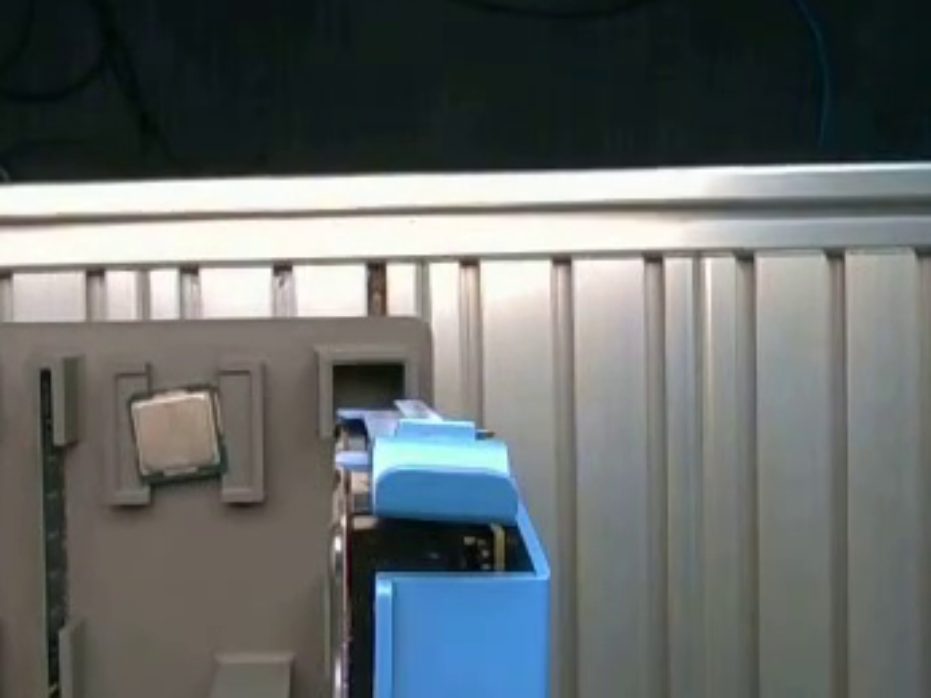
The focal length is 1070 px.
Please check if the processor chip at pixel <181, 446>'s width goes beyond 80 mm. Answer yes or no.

no

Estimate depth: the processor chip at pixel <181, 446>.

Relative to the camera, the processor chip at pixel <181, 446> sits at a depth of 0.433 m.

